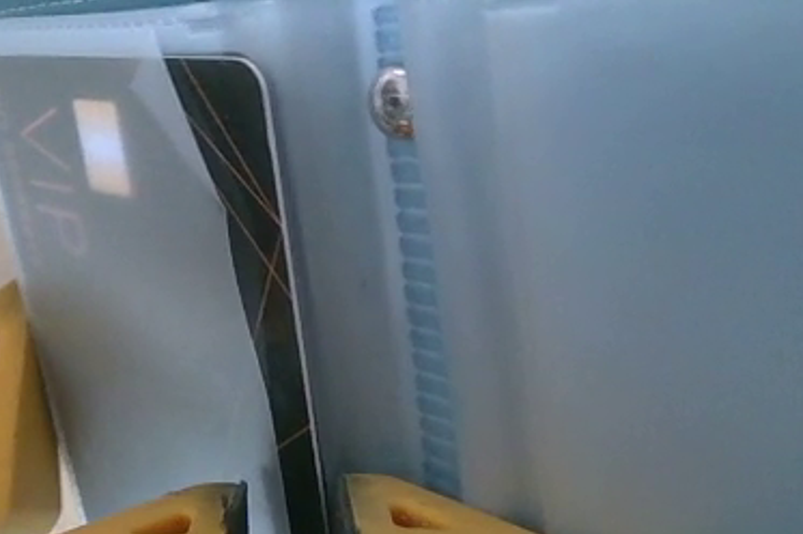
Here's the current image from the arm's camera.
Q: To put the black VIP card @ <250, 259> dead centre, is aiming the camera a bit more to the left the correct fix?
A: Yes.
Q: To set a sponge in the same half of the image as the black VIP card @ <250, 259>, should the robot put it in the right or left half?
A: Left.
